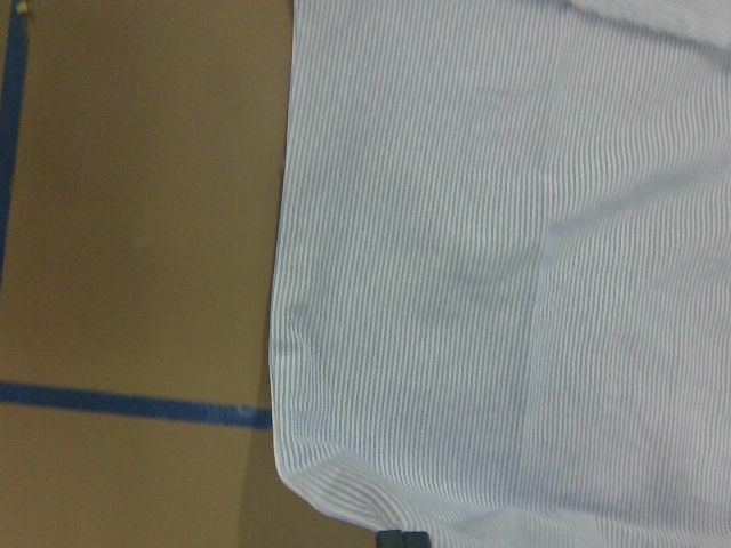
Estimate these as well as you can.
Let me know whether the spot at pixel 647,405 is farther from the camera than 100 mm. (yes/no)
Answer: Yes.
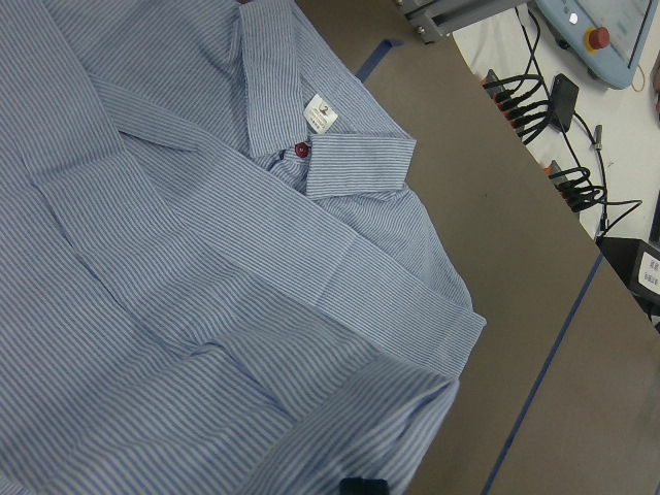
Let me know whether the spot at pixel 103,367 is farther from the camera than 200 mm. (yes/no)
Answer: Yes.
